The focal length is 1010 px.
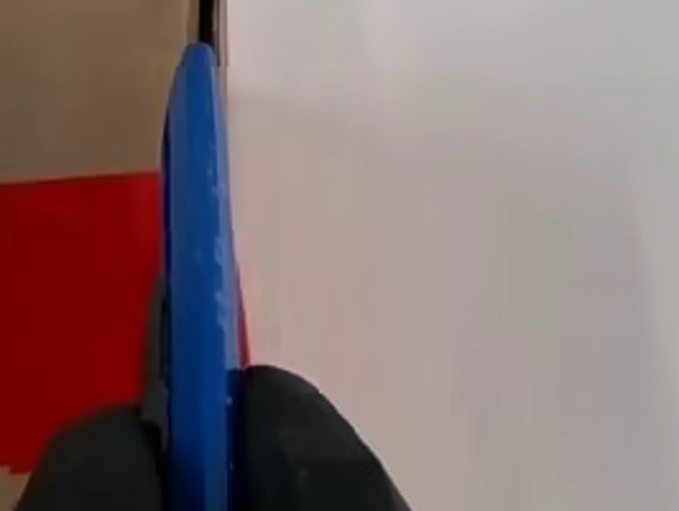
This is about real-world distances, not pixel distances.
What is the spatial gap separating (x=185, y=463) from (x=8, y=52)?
0.10 m

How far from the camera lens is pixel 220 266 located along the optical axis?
3.54 inches

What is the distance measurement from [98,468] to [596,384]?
15.4 cm

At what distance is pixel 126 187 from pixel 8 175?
0.059ft

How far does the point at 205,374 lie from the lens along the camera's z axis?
80 mm

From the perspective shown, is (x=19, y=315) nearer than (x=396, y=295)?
Yes

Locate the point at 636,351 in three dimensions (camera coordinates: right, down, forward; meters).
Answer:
(0.058, 0.019, 0.213)

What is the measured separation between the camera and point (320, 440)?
77 mm

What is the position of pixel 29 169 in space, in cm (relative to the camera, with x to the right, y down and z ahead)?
(-4.5, -1.3, 14.3)

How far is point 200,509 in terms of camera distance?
7.1 centimetres

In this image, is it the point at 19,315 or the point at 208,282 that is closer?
the point at 208,282

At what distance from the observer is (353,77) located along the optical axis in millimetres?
239

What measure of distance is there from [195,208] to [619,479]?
136 millimetres

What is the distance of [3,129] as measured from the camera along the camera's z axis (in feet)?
0.48

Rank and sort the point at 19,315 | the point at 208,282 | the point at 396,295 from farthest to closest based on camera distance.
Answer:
the point at 396,295 → the point at 19,315 → the point at 208,282

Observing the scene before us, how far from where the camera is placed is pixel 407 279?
218mm

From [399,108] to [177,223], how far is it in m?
0.15

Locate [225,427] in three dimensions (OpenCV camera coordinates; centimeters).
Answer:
(-0.9, 1.3, 7.8)

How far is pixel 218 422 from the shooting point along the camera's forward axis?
7.7 centimetres

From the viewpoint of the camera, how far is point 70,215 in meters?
0.14

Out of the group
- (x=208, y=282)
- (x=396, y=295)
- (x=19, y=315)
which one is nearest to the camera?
(x=208, y=282)

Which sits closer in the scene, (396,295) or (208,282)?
(208,282)

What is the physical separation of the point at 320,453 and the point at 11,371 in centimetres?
6.9
